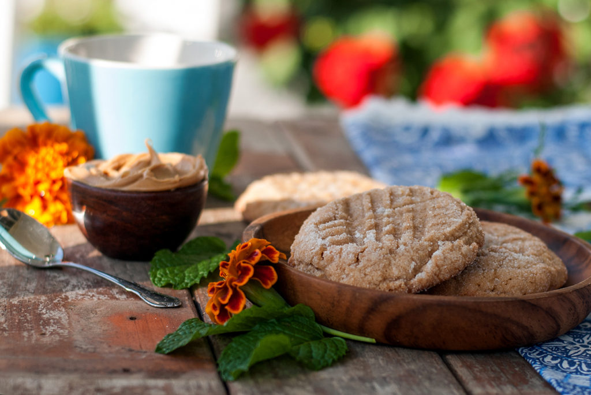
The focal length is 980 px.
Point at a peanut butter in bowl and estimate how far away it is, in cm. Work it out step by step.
Pixel: (138, 201)
Endpoints: (72, 212), (206, 192)
Size in the image = sqrt((206 - 72)^2 + (212 - 192)^2) = 135 px
Real size: about 6.1 cm
Distance = focal length * real size / size in the image = 980 * 6.1 / 135 = 44.3 cm
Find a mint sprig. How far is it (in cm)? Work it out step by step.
Pixel: (247, 324)
Endpoints: (151, 265), (332, 363)
Size in the image = sqrt((332 - 151)^2 + (363 - 265)^2) = 206 px
Real size: about 7.9 cm
Distance = focal length * real size / size in the image = 980 * 7.9 / 206 = 37.6 cm
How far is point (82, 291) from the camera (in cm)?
41.7
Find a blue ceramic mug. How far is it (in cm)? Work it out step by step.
Pixel: (141, 91)
Endpoints: (22, 80), (227, 100)
Size in the image = sqrt((227 - 22)^2 + (100 - 80)^2) = 206 px
Real size: about 10.7 cm
Distance = focal length * real size / size in the image = 980 * 10.7 / 206 = 50.9 cm
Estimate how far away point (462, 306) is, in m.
0.363
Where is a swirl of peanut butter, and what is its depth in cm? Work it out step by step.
Pixel: (142, 171)
Endpoints: (64, 174), (206, 168)
Size in the image = sqrt((206 - 64)^2 + (174 - 168)^2) = 142 px
Real size: about 6.5 cm
Distance = focal length * real size / size in the image = 980 * 6.5 / 142 = 44.9 cm
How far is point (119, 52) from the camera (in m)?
0.570
